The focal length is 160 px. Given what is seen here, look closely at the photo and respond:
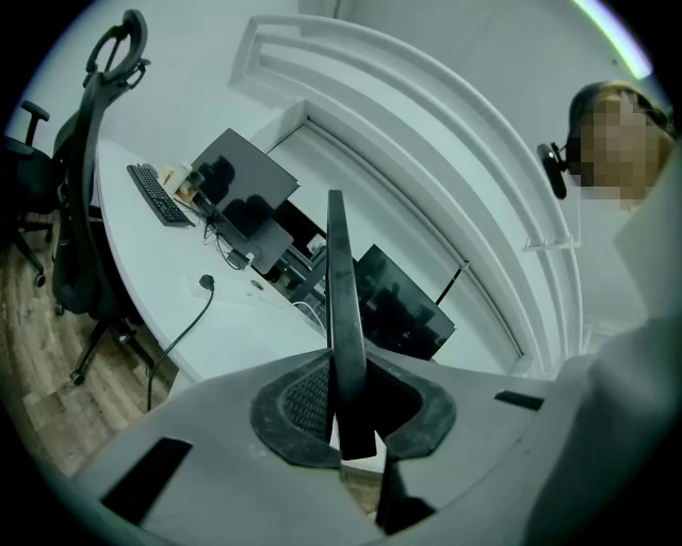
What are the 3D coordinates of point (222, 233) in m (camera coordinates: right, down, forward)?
(-0.630, -0.199, 0.712)

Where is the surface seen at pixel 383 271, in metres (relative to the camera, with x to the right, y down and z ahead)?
(0.164, 0.001, 0.648)

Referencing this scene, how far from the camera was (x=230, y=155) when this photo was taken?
60.0 centimetres

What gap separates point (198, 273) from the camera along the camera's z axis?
0.38 metres

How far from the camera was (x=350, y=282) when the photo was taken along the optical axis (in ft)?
0.35

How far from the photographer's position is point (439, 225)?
41.29 inches

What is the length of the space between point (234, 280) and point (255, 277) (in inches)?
6.56

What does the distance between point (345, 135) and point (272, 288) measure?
1104 millimetres

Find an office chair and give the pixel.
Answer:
[87,191]

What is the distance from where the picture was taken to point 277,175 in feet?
2.08

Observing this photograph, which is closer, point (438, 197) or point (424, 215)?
point (438, 197)

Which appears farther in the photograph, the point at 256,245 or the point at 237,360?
the point at 256,245

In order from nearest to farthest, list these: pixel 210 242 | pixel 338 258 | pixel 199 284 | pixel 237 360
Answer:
pixel 338 258, pixel 237 360, pixel 199 284, pixel 210 242

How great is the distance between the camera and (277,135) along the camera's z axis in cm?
91.6

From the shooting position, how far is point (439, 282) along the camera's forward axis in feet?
3.69

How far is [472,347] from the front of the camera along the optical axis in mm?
1173

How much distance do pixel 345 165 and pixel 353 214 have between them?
0.38 m

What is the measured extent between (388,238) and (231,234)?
95.6cm
